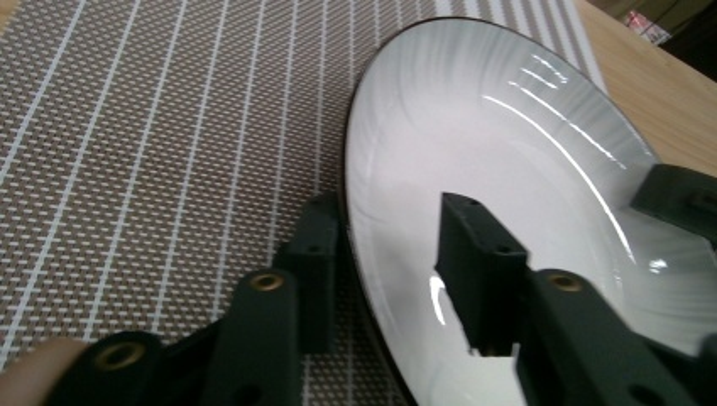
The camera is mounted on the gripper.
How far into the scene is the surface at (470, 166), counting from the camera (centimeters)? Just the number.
15.6

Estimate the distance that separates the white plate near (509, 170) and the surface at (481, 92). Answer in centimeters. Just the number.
3.8

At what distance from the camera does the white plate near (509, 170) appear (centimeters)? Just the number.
16.8

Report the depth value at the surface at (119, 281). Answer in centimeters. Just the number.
8.8

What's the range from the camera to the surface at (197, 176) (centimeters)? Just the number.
10.5

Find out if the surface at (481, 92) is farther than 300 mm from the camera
no

